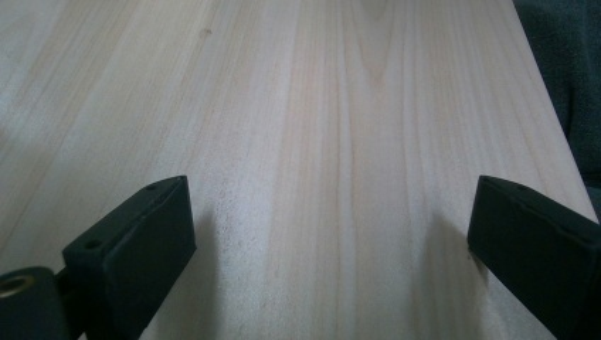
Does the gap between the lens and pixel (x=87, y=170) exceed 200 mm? no
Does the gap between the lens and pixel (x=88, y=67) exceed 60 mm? yes
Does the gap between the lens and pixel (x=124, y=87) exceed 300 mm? no
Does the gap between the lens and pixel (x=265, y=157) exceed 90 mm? yes
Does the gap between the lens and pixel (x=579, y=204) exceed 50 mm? yes
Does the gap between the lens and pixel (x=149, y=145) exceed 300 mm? no
